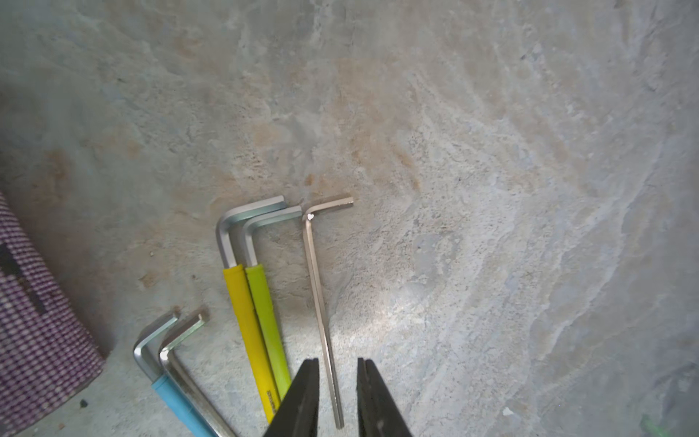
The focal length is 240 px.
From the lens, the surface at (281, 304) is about 12.7 cm away.
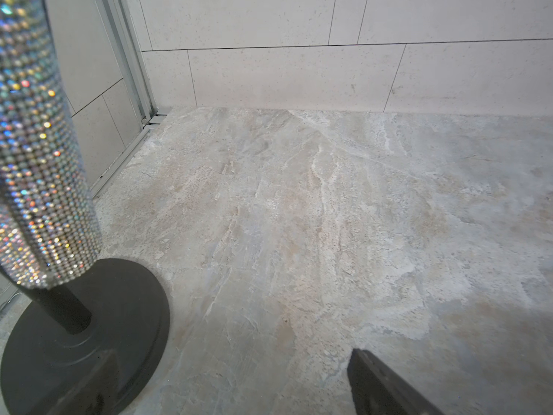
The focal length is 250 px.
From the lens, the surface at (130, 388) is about 13.6 cm away.
